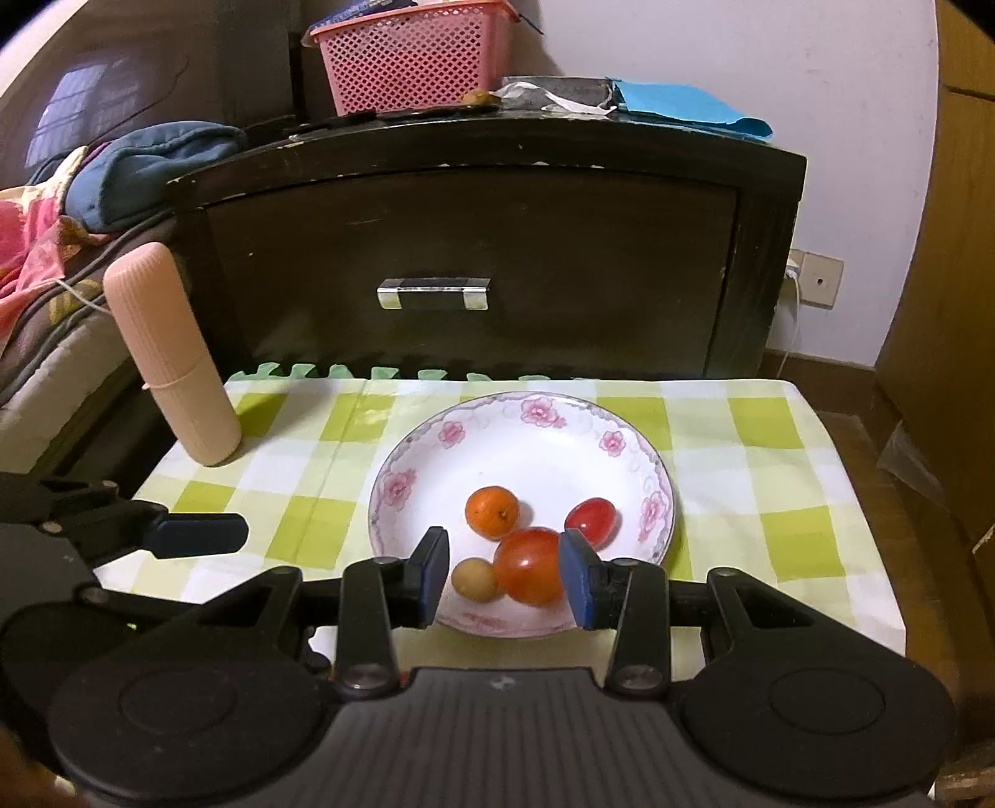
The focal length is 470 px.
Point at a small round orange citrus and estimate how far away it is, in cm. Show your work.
Position in the image: (492, 511)
Opposite edges: (464, 513), (520, 513)
Apparent span = 520 - 464 = 56 px
Physical span ≈ 3.2 cm
Distance from the camera = focal length × physical span / apparent span = 470 × 3.2 / 56 = 26.9 cm
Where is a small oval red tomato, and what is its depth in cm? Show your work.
Position in the image: (592, 521)
Opposite edges: (574, 507), (615, 534)
Apparent span = √((615 - 574)² + (534 - 507)²) = 49 px
Physical span ≈ 2.9 cm
Distance from the camera = focal length × physical span / apparent span = 470 × 2.9 / 49 = 27.8 cm
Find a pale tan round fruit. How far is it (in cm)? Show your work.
Position in the image: (474, 578)
Opposite edges: (466, 558), (480, 603)
Apparent span = √((480 - 466)² + (603 - 558)²) = 47 px
Physical span ≈ 2.5 cm
Distance from the camera = focal length × physical span / apparent span = 470 × 2.5 / 47 = 25.0 cm
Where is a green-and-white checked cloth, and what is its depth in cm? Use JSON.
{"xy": [765, 473], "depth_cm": 29.3}
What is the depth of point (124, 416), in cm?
32.9
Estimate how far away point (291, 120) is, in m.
0.475
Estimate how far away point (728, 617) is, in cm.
6.9
